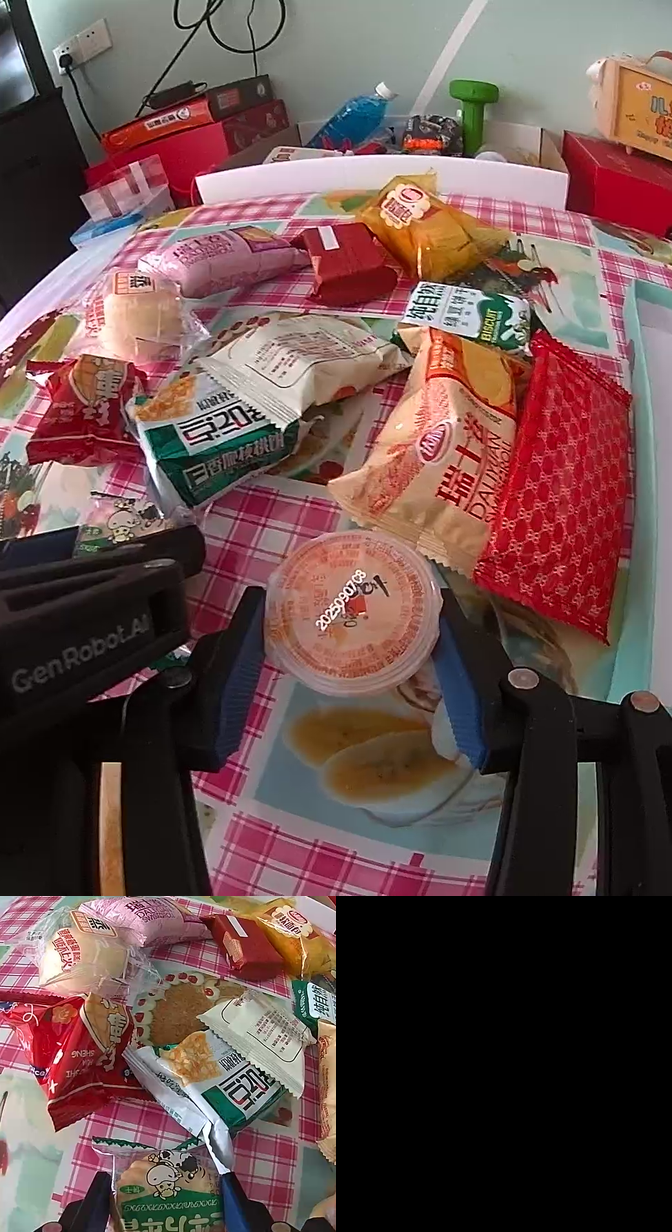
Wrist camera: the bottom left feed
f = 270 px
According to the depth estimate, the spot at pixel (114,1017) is 4.5in from the camera.
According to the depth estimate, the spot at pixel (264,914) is 8.4in from the camera.
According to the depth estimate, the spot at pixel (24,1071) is 5.6in from the camera.
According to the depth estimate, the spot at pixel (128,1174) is 4.0in from the camera.
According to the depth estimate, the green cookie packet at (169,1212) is 3.7in from the camera.
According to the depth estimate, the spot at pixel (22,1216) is 4.0in from the camera.
